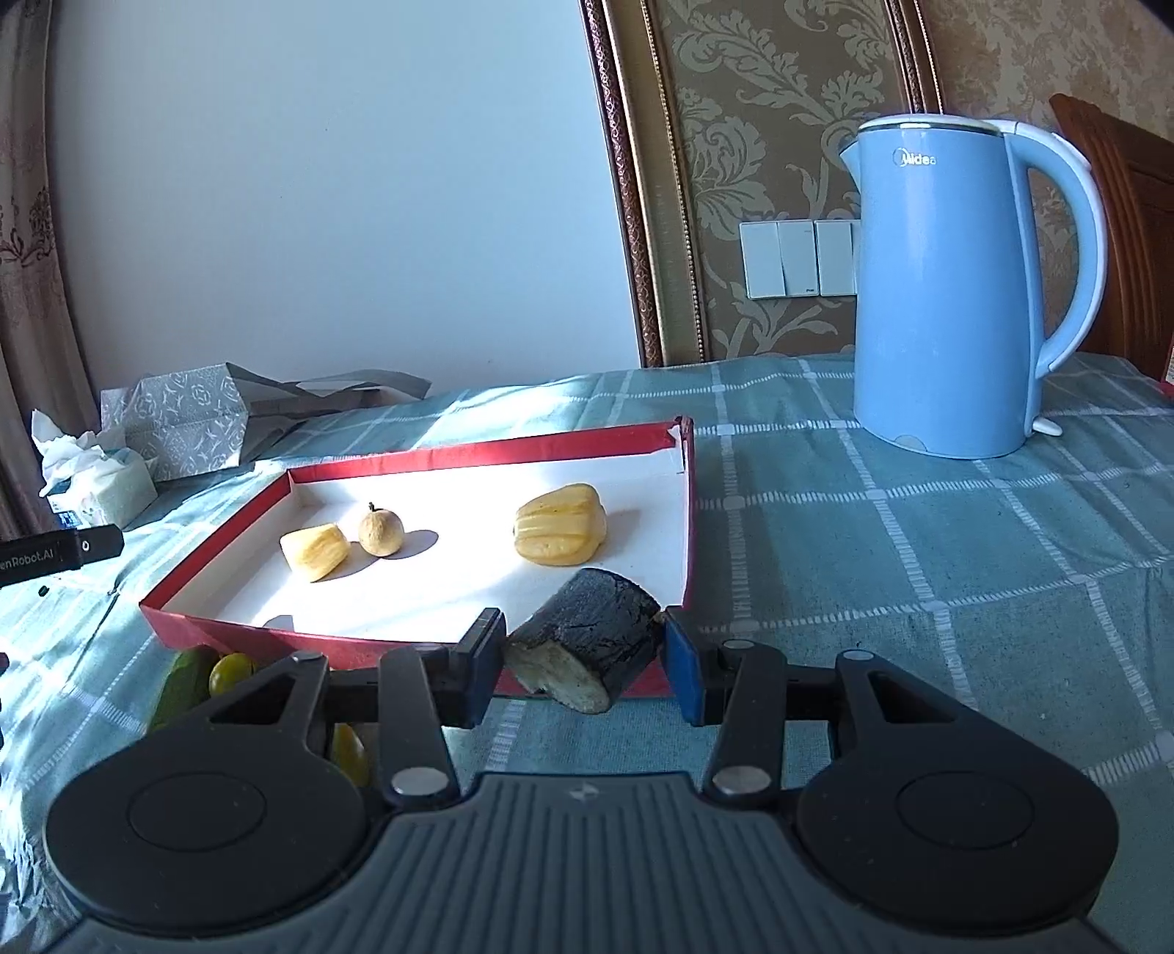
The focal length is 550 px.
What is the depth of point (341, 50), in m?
0.553
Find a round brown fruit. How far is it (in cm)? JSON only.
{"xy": [378, 531], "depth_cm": 30.8}
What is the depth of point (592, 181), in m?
0.610
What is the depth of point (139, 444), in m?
0.522
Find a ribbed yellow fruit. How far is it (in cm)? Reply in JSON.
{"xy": [563, 524], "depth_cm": 27.9}
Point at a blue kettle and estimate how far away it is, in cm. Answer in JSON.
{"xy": [947, 292], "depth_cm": 27.8}
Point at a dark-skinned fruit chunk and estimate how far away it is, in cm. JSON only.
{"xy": [588, 640], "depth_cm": 11.8}
